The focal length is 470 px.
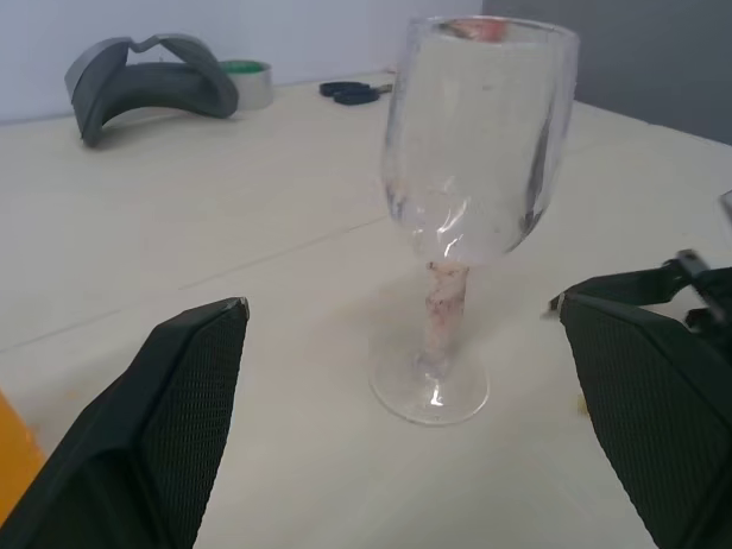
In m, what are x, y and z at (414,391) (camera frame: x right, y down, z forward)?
(0.025, 0.063, 0.252)

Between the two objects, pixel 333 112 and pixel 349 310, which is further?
pixel 333 112

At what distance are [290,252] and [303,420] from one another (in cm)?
14.6

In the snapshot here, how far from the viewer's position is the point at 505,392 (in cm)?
25.5

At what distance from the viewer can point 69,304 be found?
0.289 metres

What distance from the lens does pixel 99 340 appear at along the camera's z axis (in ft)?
0.875

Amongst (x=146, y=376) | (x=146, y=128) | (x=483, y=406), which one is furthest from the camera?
(x=146, y=128)

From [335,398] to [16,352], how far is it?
0.179 meters

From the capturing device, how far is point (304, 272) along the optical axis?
32.8 cm

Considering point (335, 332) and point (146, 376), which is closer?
point (146, 376)

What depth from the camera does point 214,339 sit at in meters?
0.082

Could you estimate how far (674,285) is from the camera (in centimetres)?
27.6

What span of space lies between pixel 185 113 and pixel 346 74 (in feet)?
0.927

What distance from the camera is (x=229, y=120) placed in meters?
0.555

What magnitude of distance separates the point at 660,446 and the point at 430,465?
16.3 cm

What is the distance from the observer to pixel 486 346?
28.0 cm

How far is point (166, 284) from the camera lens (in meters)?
0.309

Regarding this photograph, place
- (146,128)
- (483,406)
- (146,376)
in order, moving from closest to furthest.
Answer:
(146,376)
(483,406)
(146,128)

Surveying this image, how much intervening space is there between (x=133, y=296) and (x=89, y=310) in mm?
26

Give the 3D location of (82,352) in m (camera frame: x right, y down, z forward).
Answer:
(-0.158, 0.044, 0.260)

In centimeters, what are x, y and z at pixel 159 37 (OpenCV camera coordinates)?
(-20.7, -23.8, 46.4)

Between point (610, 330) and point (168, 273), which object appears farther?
point (168, 273)

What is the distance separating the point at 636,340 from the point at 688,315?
0.721 ft
